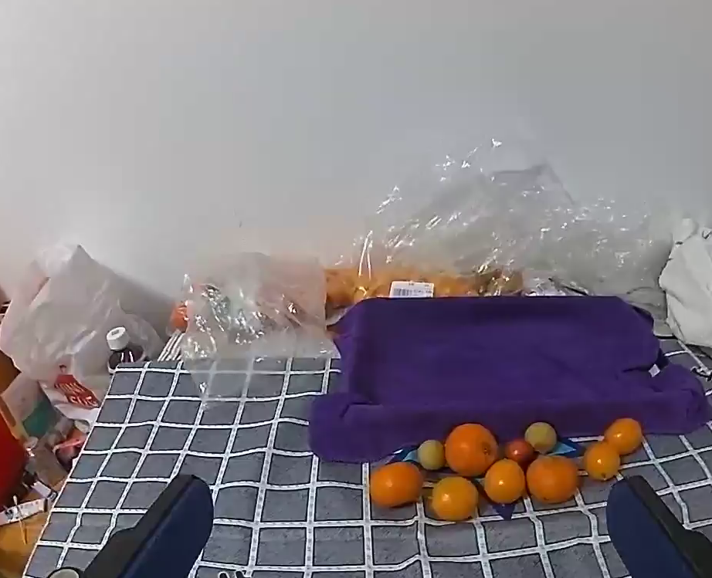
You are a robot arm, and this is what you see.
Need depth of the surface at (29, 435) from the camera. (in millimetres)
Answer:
Roughly 633 millimetres.
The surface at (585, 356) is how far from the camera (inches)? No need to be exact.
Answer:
Roughly 19 inches.
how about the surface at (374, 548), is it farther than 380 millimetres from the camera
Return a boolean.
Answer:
False
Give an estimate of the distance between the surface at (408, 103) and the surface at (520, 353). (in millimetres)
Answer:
Roughly 354 millimetres.
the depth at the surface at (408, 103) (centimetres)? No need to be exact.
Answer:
Roughly 60 centimetres.
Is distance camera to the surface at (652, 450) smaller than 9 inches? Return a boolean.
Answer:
False
